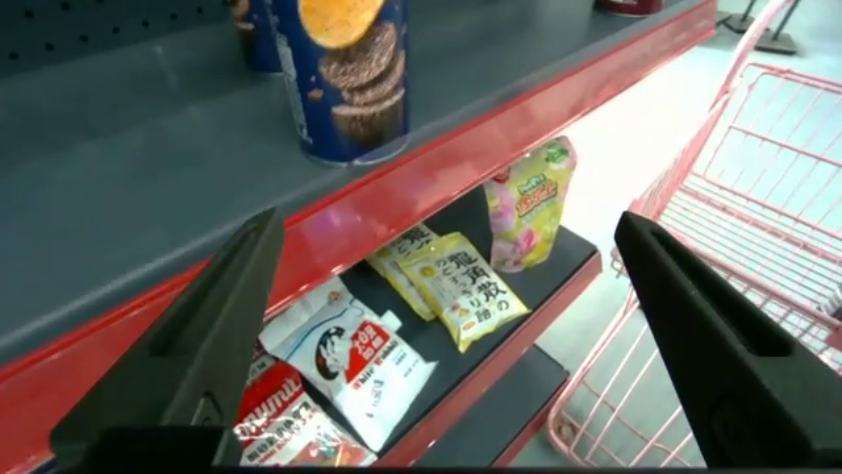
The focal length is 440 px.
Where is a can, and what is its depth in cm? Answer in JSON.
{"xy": [340, 38], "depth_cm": 19.8}
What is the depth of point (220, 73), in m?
0.344
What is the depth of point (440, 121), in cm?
26.1
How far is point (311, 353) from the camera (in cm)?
56.5
